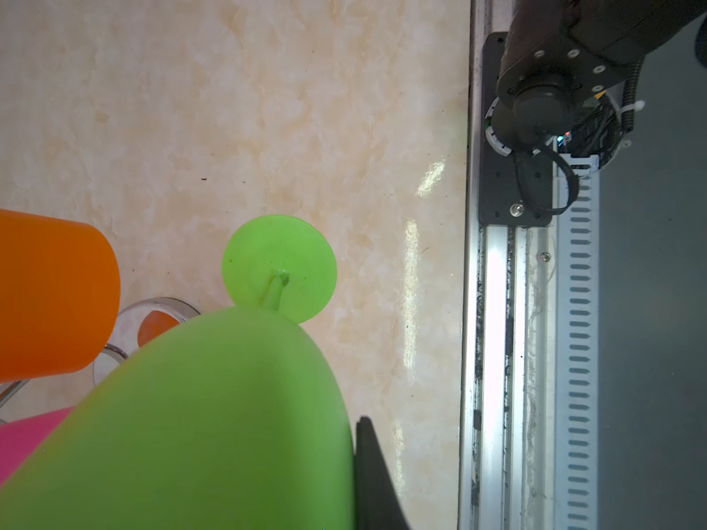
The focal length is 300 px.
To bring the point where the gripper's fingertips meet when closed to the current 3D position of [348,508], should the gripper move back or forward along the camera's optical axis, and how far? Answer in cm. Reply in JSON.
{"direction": "back", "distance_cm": 3.5}

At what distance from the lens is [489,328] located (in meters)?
0.32

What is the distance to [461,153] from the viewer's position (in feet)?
1.09

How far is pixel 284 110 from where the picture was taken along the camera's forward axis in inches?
14.06

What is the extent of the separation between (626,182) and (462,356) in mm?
239

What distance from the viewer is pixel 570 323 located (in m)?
0.31

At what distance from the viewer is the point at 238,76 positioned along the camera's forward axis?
1.202ft

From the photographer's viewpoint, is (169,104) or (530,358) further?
(169,104)

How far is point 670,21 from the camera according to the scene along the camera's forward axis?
14.5cm

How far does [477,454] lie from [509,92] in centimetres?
32.2

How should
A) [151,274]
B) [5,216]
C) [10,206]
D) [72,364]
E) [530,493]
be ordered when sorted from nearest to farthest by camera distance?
[5,216], [72,364], [530,493], [151,274], [10,206]

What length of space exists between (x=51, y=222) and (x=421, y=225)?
293mm

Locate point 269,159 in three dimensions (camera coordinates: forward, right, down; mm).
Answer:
(355, -101, -118)

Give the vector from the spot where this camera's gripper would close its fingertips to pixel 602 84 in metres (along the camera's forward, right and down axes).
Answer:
(0.095, 0.159, -0.158)

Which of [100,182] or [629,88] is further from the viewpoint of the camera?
[100,182]

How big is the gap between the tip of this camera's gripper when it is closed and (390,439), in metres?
0.26

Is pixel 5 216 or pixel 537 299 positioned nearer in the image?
pixel 5 216

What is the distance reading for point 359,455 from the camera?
75mm

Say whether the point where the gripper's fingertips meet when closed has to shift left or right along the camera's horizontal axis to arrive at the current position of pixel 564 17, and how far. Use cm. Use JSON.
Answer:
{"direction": "right", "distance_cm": 12.4}

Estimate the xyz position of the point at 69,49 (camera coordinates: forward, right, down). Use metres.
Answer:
(0.395, -0.384, -0.274)

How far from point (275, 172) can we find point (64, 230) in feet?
0.76

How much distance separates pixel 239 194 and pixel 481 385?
342mm

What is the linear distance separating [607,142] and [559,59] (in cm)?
18.5

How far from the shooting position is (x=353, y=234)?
1.111ft

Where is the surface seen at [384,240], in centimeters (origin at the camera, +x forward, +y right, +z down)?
(33.5, 3.4, -2.5)

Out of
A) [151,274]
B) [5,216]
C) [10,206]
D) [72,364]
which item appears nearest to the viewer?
[5,216]

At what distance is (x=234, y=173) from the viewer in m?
0.36
